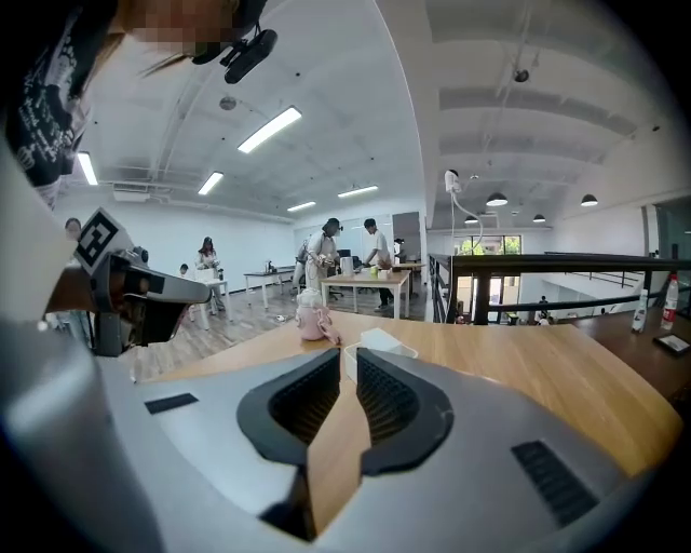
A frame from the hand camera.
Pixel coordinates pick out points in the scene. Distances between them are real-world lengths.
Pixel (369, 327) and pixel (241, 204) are 602 centimeters apart.
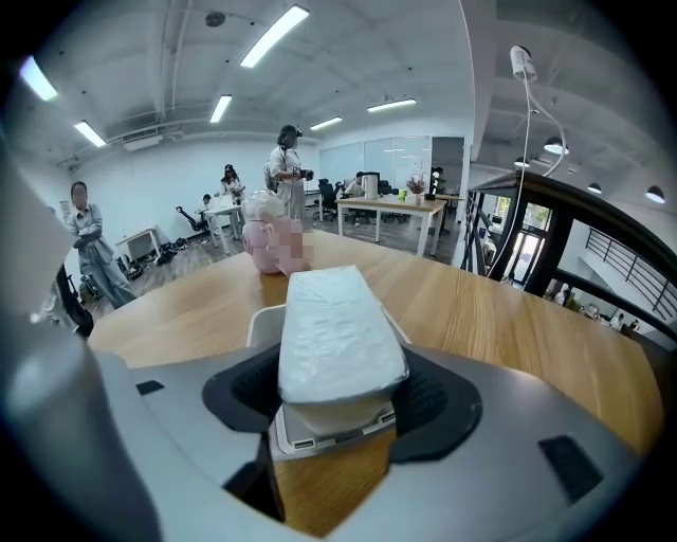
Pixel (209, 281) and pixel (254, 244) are 17 centimeters apart.
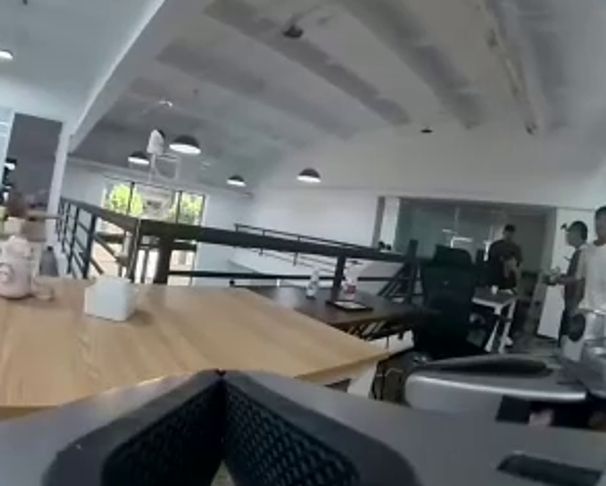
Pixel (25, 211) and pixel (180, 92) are 433 centimeters apart.
